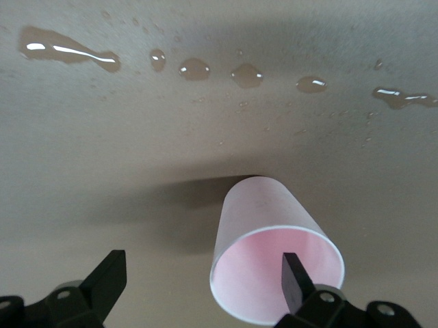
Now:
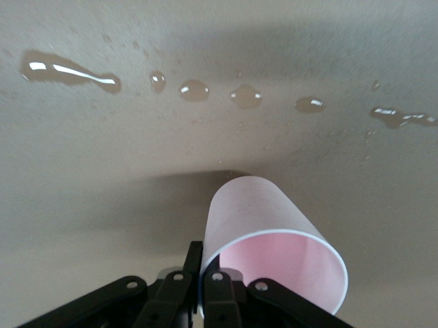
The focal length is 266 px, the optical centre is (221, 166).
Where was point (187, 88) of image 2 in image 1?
[188, 67]
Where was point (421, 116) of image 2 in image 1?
[424, 97]
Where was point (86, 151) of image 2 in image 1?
[86, 131]
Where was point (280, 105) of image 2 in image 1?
[281, 85]
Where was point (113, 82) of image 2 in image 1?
[112, 60]
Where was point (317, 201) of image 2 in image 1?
[318, 183]
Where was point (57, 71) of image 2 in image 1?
[55, 50]
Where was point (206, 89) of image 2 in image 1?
[206, 68]
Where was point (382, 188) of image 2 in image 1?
[384, 171]
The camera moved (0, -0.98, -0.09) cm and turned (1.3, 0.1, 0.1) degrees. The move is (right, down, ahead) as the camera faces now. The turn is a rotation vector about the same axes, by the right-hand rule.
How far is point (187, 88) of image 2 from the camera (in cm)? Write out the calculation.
Match in image 1: (188, 67)
Lens distortion: small
With the camera's turn undone = (188, 67) rotated by (-1.3, -0.1, -0.1) degrees = (188, 74)
Shift in y = 74 - 88 = -14 px
Pixels from centre = 74 - 166 = -92 px
Depth = (focal length * move down - pixels from centre * move ahead) / shift = (266 * (-0.98) - (-92) * (-0.09)) / (-14) = (-260.68 - 8.28) / (-14) = -268.96 / (-14) = 19.2 cm
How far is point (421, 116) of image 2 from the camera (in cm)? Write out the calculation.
Match in image 1: (424, 97)
Lens distortion: small
With the camera's turn undone = (424, 97) rotated by (-1.3, -0.1, -0.1) degrees = (422, 103)
Shift in y = 103 - 116 = -13 px
Pixels from centre = 103 - 166 = -63 px
Depth = (focal length * move down - pixels from centre * move ahead) / shift = (266 * (-0.98) - (-63) * (-0.09)) / (-13) = (-260.68 - 5.67) / (-13) = -266.35 / (-13) = 20.5 cm
